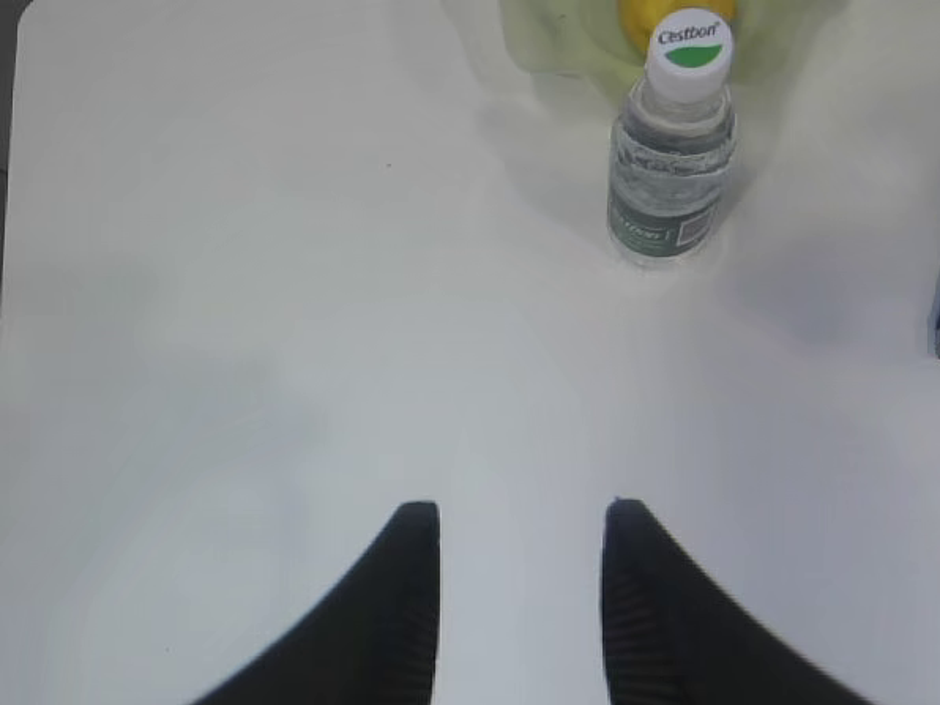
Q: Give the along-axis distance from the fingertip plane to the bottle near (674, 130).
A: 0.240 metres
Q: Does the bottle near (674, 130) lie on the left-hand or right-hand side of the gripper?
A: right
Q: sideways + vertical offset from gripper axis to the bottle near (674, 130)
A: right by 0.068 metres / up by 0.043 metres
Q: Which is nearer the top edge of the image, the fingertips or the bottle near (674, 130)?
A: the bottle near (674, 130)
